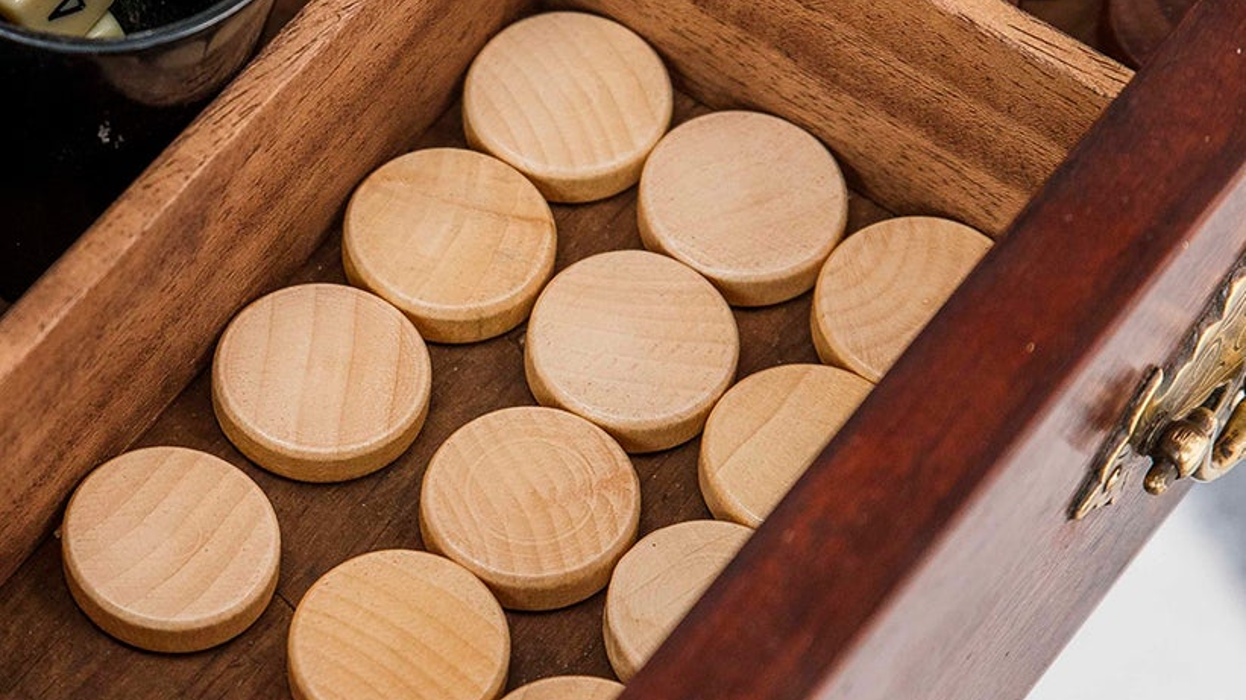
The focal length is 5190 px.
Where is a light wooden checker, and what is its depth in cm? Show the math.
Location: (632, 348)
Endpoints: (530, 318), (735, 374)
Apparent span = √((735 − 530)² + (374 − 318)²) = 213 px
Real span ≈ 3.1 cm
Depth = focal length × real span ÷ apparent span = 5190 × 3.1 ÷ 213 = 75.5 cm
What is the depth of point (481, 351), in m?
0.764
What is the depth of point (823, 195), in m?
0.759
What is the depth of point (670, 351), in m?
0.752
